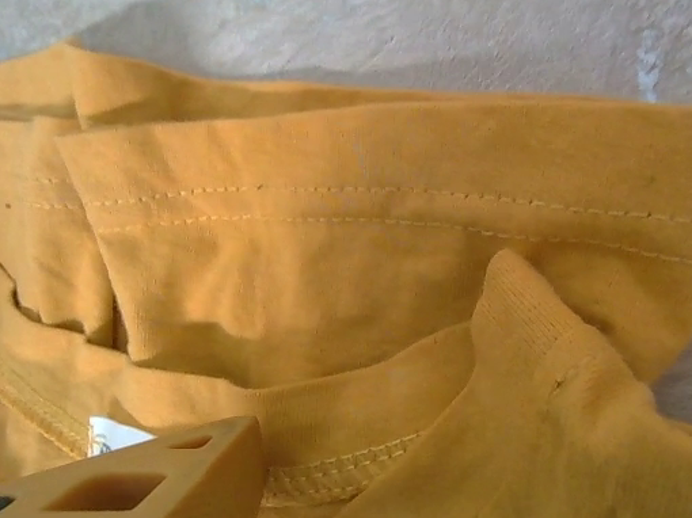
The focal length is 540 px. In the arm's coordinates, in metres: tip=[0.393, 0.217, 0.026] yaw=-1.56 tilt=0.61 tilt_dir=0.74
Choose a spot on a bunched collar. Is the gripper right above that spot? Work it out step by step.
Bunched collar: pixel (537, 334)
Going straight down, the gripper lands at: (429, 441)
Error right in the picture ≈ 0.020 m
Error up in the picture ≈ 0.021 m
Picture right, in the arm's axes = (cos(yaw), sin(yaw)) = (cos(-1.56), sin(-1.56)) = (0.011, -1.000)
Picture up, in the arm's axes = (-sin(yaw), cos(yaw)) = (1.000, 0.011)
Move = error right × picture right + error up × picture up = 0.020 × (0.011, -1.000) + 0.021 × (1.000, 0.011) = (0.021, -0.020) m
New position = tip + move = (0.393, 0.217) + (0.021, -0.020) = (0.414, 0.197) m
Length of the move = √(0.021² + (-0.020)²) = 0.029 m
Lined up (within 0.02 m)? 0.029 ≥ 0.02, so no
